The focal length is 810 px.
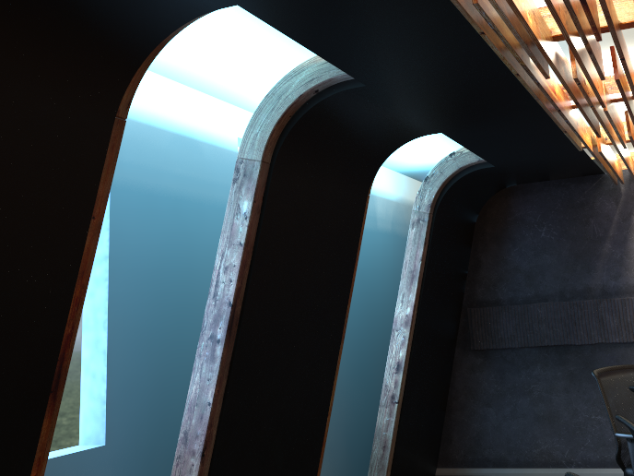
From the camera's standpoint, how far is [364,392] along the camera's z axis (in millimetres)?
9036

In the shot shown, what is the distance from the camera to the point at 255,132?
493 cm

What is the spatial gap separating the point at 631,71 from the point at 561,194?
14.7ft

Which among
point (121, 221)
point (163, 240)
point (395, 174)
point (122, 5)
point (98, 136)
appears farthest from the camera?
point (395, 174)

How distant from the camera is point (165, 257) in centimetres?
598

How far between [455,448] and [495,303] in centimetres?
162

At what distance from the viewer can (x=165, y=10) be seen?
133 inches

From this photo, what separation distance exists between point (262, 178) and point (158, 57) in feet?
4.56

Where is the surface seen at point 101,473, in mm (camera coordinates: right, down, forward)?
(-1285, 1387, 5269)

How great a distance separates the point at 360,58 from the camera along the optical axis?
13.9ft

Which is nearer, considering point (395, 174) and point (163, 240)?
point (163, 240)

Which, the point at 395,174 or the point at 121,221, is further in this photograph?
the point at 395,174

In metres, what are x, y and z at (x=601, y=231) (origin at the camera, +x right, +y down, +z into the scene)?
(3.09, -0.07, 8.74)

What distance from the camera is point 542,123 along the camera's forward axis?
19.6 ft

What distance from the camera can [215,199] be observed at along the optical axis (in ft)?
21.7

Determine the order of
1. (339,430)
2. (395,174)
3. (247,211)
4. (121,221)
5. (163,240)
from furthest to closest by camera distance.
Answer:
1. (395,174)
2. (339,430)
3. (163,240)
4. (121,221)
5. (247,211)

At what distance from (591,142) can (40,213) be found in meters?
4.77

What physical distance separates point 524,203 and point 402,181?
2184mm

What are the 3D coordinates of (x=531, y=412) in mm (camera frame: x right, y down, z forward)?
(2298, 1843, 8967)

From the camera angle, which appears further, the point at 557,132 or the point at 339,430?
the point at 339,430

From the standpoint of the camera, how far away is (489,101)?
528 centimetres

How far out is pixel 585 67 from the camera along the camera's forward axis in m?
4.20

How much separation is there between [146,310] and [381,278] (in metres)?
4.50
